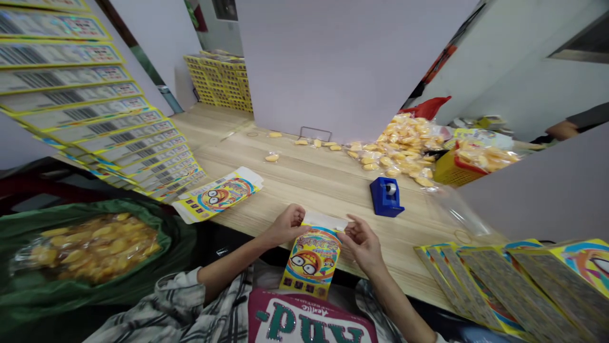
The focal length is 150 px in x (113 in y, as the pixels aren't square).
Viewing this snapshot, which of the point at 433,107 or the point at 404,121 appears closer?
the point at 404,121

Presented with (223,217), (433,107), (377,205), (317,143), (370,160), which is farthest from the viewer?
(433,107)

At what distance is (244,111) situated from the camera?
907 mm

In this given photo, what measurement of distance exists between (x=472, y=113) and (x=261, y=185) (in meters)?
2.21

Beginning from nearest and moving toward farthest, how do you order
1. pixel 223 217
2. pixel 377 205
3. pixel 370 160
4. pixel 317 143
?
1. pixel 223 217
2. pixel 377 205
3. pixel 370 160
4. pixel 317 143

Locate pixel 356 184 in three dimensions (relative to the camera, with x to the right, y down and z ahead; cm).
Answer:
(19.4, 6.1, 53.5)

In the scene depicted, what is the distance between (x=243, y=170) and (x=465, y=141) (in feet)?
2.68

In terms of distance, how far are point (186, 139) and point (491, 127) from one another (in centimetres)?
253.9

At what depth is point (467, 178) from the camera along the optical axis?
1.733 feet

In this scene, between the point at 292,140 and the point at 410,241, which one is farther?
the point at 292,140

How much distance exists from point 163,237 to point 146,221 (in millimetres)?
154

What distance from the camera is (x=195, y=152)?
0.60 m

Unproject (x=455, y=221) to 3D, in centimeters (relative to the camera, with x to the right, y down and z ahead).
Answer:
(48.1, 20.8, 46.8)

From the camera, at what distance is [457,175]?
540mm

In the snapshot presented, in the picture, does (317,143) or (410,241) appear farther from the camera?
(317,143)

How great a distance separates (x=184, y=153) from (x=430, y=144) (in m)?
1.00

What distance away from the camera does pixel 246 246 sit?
284mm

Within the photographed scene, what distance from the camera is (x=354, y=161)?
2.057 feet

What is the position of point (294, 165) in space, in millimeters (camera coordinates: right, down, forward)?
(-31, -31, 581)

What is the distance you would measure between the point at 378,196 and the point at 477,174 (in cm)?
35.6

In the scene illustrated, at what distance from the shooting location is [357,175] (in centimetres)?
57.0

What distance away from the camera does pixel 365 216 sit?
1.470 feet

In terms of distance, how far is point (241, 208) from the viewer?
43.7cm
